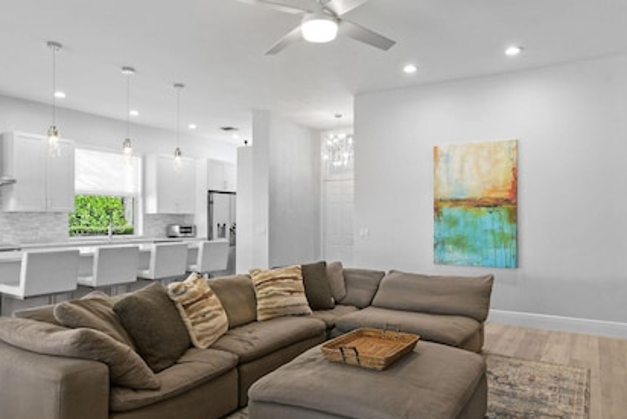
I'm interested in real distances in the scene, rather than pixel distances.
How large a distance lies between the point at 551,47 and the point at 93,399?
4.68 m

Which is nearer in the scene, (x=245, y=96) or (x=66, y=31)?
(x=66, y=31)

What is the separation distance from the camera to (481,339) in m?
3.87

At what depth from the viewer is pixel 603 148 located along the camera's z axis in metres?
4.61

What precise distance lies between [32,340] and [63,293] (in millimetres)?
2678

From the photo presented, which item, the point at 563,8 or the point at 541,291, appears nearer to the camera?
the point at 563,8

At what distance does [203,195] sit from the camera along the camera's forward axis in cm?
868

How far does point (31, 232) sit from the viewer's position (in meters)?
6.68

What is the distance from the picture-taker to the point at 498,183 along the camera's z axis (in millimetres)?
5092

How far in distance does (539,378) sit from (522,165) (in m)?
2.49

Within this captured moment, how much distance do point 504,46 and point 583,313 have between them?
2826 mm

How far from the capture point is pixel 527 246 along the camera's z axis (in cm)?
496

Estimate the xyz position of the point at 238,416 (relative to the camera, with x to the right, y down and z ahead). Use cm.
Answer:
(-46, 128, 281)

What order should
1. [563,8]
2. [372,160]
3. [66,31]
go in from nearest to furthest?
[563,8]
[66,31]
[372,160]

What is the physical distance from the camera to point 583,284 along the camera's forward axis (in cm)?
465

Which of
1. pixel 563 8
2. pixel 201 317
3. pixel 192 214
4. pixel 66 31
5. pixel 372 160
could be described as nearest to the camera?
pixel 201 317

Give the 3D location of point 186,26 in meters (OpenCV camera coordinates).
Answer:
(-1.09, -1.57, 4.09)

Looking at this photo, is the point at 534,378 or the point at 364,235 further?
the point at 364,235

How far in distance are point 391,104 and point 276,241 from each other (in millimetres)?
2651

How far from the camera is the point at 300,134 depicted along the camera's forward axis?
25.3ft

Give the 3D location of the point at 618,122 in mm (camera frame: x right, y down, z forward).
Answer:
(3082, -871, 4547)

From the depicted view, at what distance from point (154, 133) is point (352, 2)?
6348 millimetres

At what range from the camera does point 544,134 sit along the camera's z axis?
492cm
